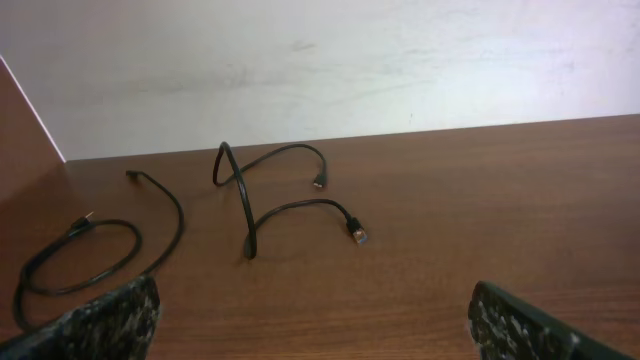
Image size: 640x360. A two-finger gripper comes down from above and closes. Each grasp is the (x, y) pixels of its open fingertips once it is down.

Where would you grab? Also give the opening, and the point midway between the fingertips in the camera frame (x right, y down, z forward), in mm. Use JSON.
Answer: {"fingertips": [[231, 195], [254, 190]], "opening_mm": 29, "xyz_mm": [-95, 15, 398]}

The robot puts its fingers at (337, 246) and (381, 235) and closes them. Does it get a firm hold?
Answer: No

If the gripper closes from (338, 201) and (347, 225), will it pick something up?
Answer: No

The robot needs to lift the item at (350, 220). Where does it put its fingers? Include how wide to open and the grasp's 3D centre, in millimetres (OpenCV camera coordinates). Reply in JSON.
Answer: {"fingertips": [[335, 224], [360, 216]], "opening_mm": 33, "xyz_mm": [33, 49, 396]}

